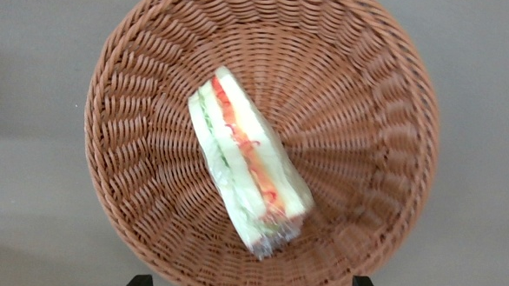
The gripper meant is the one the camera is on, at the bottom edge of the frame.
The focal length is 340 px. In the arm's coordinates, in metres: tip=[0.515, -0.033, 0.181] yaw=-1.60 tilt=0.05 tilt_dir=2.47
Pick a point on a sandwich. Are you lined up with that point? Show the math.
Sandwich: at (267, 198)
Spot straight below the gripper: (263, 236)
Gap right in the picture ~ 0.002 m
Gap up in the picture ~ 0.023 m
Picture right, in the arm's axes = (cos(yaw), sin(yaw)) = (cos(-1.60), sin(-1.60)) = (-0.029, -1.000)
Picture up, in the arm's axes = (-sin(yaw), cos(yaw)) = (1.000, -0.029)
Move = gap right * picture right + gap up * picture up = 0.002 * (-0.029, -1.000) + 0.023 * (1.000, -0.029) = (0.023, -0.003) m
Target = tip + move = (0.515, -0.033) + (0.023, -0.003) = (0.538, -0.036) m
Length of the move = sqrt(0.023**2 + (-0.003)**2) = 0.023 m
Lined up (within 0.02 m)? 0.023 >= 0.02, so no
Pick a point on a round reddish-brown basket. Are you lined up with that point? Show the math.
Round reddish-brown basket: at (327, 64)
Spot straight below the gripper: (263, 236)
Gap right in the picture ~ 0.051 m
Gap up in the picture ~ 0.117 m
Picture right, in the arm's axes = (cos(yaw), sin(yaw)) = (cos(-1.60), sin(-1.60)) = (-0.029, -1.000)
Picture up, in the arm's axes = (-sin(yaw), cos(yaw)) = (1.000, -0.029)
Move = gap right * picture right + gap up * picture up = 0.051 * (-0.029, -1.000) + 0.117 * (1.000, -0.029) = (0.116, -0.054) m
Target = tip + move = (0.515, -0.033) + (0.116, -0.054) = (0.631, -0.087) m
Length of the move = sqrt(0.116**2 + (-0.054)**2) = 0.128 m
Lined up (within 0.02 m)? 0.128 >= 0.02, so no
